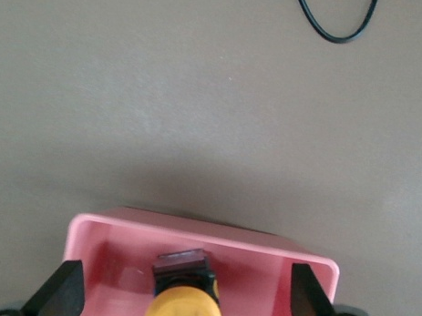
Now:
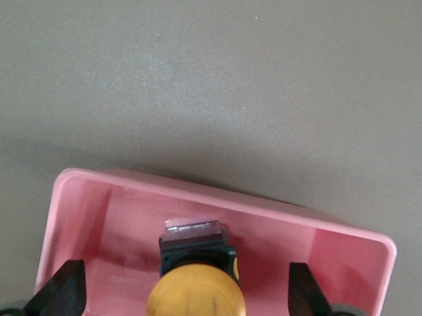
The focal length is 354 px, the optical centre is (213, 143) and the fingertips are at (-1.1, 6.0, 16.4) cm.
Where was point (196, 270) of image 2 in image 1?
[182, 291]
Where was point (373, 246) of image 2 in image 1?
[322, 268]
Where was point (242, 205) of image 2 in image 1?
[222, 239]
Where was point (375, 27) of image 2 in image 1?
[328, 84]
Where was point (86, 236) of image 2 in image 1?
[92, 266]
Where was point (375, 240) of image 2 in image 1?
[324, 264]
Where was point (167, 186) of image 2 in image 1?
[160, 225]
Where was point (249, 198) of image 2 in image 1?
[227, 231]
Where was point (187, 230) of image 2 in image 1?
[175, 258]
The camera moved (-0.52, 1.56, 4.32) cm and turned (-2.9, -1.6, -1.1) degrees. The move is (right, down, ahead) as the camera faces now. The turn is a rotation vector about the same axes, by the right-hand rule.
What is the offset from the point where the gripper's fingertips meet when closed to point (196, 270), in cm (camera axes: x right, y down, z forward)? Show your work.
Match in image 1: (182, 291)
Lens distortion: small
Without the rotation = (182, 291) rotated by (2.9, 1.6, 1.1) degrees = (190, 270)
Parallax in x = 190 − 196 = -6 px, too small to triangulate
Depth ≈ 13.8 cm
Right of the camera = (x − centre x) × depth ÷ focal length = (196 − 213) × 13.8 ÷ 354 = -0.7 cm
Down from the camera = (y − centre y) × depth ÷ focal length = (270 − 143) × 13.8 ÷ 354 = 5.0 cm
Offset = (right, down, depth) − fingertips = (-0.7, 5.0, 13.8) − (-1.1, 6.0, 16.4) = (0.4, -1.0, -2.6) cm
If I closed now, would that point be between the fingertips? maybe
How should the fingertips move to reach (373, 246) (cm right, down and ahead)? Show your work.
Match in image 1: (322, 268)
Lens distortion: small
Without the rotation = (322, 268) rotated by (2.9, 1.6, 1.1) degrees = (329, 251)
Parallax in x = 329 − 373 = -44 px
Pixels from centre = 329 − 213 = 116 px
Depth = (focal length × move right − pixels from centre × move ahead) ÷ parallax = (354 × (-0.52) − 116 × 4.32) ÷ (-44) = (-184.08 − 501.12) ÷ (-44) = -685.2 ÷ (-44) = 15.6 cm
Right of the camera = (x − centre x) × depth ÷ focal length = (373 − 213) × 15.6 ÷ 354 = 7.1 cm
Down from the camera = (y − centre y) × depth ÷ focal length = (246 − 143) × 15.6 ÷ 354 = 4.5 cm
Offset = (right, down, depth) − fingertips = (7.1, 4.5, 15.6) − (-1.1, 6.0, 16.4) = (8.2, -1.5, -0.8) cm
If I closed now, would that point be between the fingertips? no
